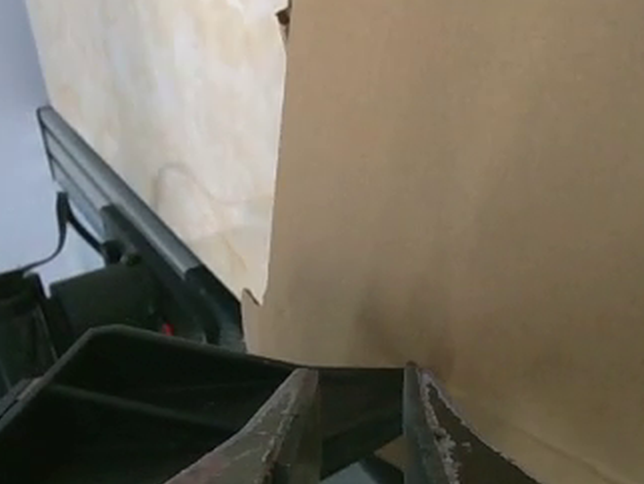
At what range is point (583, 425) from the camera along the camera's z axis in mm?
133

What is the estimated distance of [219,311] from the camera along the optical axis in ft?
1.425

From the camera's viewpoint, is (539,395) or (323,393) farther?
(323,393)

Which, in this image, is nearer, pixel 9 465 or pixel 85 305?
pixel 9 465

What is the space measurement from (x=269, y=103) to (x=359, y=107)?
13.1 cm

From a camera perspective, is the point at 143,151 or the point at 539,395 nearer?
the point at 539,395

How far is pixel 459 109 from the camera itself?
15.3 centimetres

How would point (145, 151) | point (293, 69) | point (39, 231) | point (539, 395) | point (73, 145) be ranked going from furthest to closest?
point (39, 231)
point (73, 145)
point (145, 151)
point (293, 69)
point (539, 395)

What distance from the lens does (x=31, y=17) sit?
657 millimetres

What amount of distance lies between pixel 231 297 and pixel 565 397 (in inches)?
12.33

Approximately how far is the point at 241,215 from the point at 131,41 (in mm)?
134

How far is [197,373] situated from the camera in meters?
0.183

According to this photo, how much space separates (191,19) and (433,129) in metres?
0.220

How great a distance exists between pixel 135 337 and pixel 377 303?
5.7 centimetres

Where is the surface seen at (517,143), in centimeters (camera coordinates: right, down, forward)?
(3.5, -1.8, 14.1)

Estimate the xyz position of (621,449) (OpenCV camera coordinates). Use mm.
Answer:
(50, 35, 126)

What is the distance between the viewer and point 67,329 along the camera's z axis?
48.5 cm

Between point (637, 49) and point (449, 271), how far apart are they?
60 mm

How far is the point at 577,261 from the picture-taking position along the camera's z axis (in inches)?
5.21

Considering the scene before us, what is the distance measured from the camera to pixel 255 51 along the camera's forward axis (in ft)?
0.995

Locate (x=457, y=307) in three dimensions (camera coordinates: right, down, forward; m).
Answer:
(0.028, 0.013, 0.160)

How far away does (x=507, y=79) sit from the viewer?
0.141 meters

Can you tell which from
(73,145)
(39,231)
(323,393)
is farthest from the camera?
(39,231)
